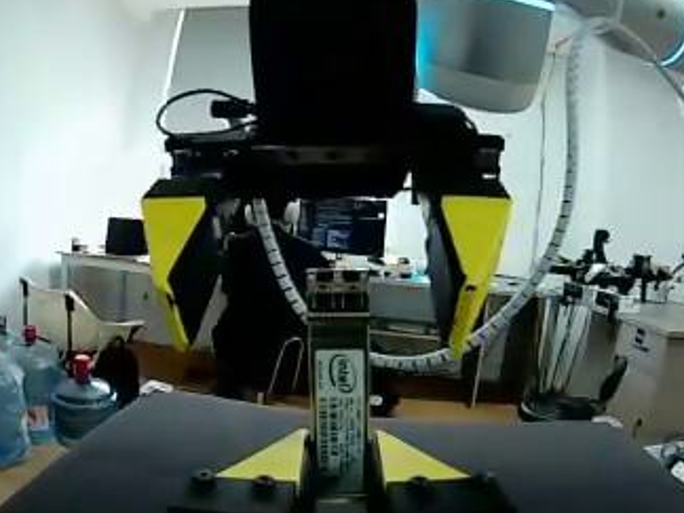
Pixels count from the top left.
front-most of point <647, 212>, the optical module seen at <336, 376>:
the optical module seen at <336, 376>
which nearer point <412, 290> or point <545, 416>:
point <545, 416>
sensor-to-point <142, 184> distance:
2.98 m
point <598, 307> or point <587, 210> farther away:
point <587, 210>
